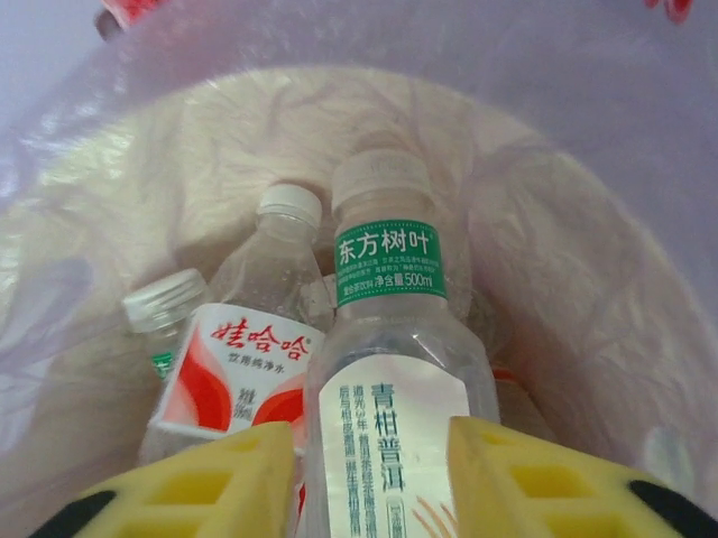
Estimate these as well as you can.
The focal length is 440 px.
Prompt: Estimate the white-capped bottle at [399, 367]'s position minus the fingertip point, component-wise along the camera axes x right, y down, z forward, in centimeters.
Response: (0.9, -0.8, 3.7)

